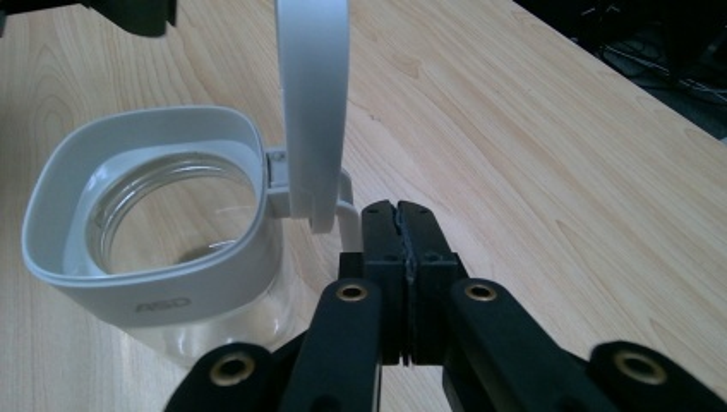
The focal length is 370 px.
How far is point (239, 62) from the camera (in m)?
0.337
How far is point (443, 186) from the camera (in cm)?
26.6
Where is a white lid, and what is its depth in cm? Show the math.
Location: (309, 86)
Edges: (285, 116), (343, 116)
Size in pixels = 343 - 285 = 58 px
Physical size ≈ 1.1 cm
Depth = focal length · physical size / size in pixels = 370 · 1.1 / 58 = 7.0 cm
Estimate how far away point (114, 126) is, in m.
0.143
